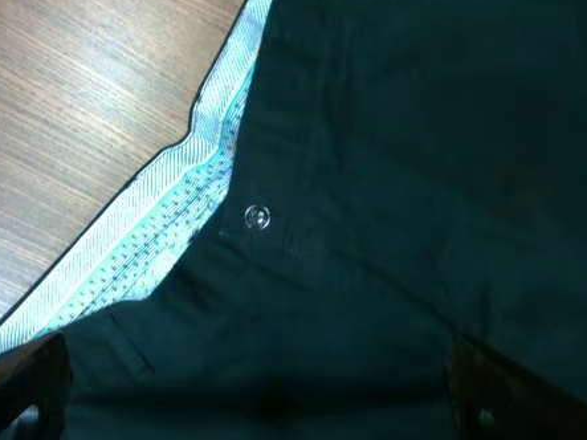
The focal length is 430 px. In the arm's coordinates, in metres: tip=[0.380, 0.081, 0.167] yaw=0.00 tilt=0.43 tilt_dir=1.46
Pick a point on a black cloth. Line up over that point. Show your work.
Black cloth: pixel (460, 162)
Spot straight below the gripper: (246, 248)
Error right in the picture ~ 0.140 m
Error up in the picture ~ 0.056 m
Picture right, in the arm's axes = (cos(yaw), sin(yaw)) = (cos(0.00), sin(0.00)) = (1.000, 0.000)
Picture up, in the arm's axes = (-sin(yaw), cos(yaw)) = (0.000, 1.000)
Move = error right * picture right + error up * picture up = 0.140 * (1.000, 0.000) + 0.056 * (0.000, 1.000) = (0.140, 0.056) m
Target = tip + move = (0.380, 0.081) + (0.140, 0.056) = (0.520, 0.137) m
Length of the move = sqrt(0.140**2 + 0.056**2) = 0.151 m
Lined up to begin with (within 0.02 m)? 0.151 >= 0.02, so no
